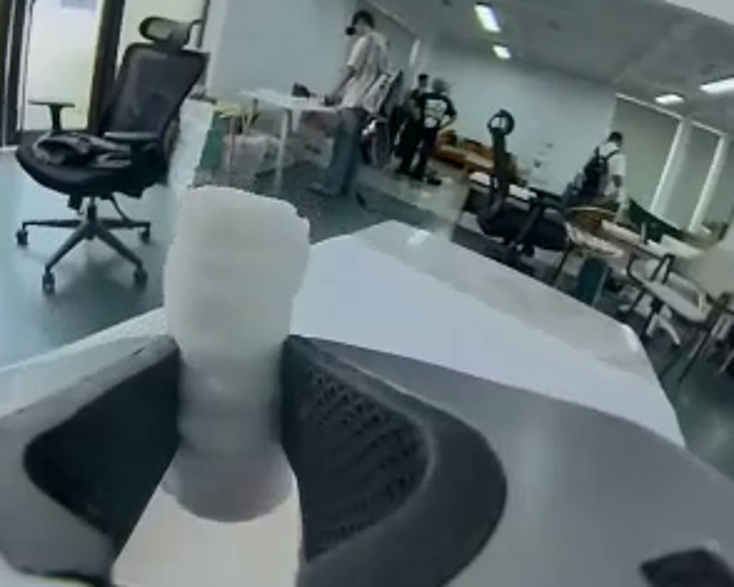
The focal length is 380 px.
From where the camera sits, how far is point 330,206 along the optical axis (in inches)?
118.91

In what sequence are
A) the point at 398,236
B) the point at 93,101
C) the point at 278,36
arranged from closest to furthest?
the point at 398,236, the point at 93,101, the point at 278,36

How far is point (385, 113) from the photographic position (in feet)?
9.419

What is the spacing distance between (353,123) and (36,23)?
2.567 metres

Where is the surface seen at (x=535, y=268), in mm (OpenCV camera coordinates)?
(1296, -138, 3040)

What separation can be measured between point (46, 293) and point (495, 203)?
2.526 meters

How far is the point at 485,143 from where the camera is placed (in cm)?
652.4

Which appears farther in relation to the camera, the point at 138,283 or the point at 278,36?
the point at 278,36

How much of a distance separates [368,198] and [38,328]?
298.3cm

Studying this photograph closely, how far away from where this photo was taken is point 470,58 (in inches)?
234.32

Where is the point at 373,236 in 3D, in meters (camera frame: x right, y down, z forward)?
(0.016, -0.126, 0.873)

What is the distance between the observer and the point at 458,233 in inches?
137.54

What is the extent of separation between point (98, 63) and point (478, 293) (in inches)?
116.22

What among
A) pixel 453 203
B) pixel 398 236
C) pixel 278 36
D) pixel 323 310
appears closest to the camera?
pixel 323 310

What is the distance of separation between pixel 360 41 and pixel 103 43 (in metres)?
2.077

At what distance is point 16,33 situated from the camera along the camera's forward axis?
51.12 inches

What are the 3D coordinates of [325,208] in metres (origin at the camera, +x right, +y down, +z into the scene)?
(-0.306, -0.652, 2.948)

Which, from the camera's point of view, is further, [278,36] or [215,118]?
[278,36]

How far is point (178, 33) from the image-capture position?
1201mm

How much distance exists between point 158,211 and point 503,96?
617.7cm

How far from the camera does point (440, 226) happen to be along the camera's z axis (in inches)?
140.12

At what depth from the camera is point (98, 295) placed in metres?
1.264

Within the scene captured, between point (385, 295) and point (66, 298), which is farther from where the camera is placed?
point (66, 298)
